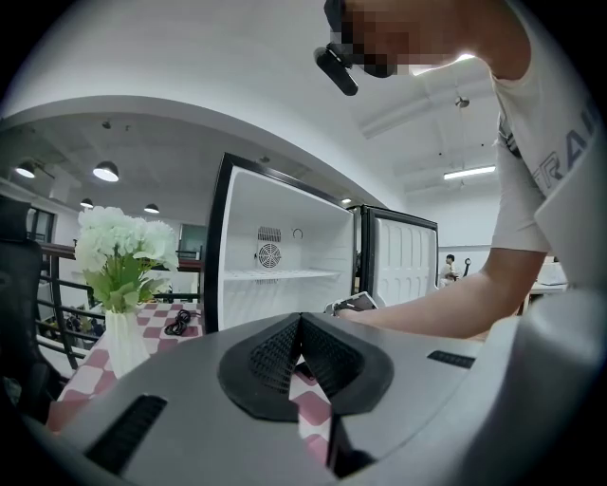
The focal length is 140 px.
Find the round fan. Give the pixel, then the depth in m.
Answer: (269, 253), 0.47 m
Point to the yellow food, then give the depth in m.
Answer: I can't find the yellow food in this picture.
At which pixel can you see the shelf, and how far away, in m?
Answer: (285, 275), 0.33 m
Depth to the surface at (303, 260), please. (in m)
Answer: 0.57 m
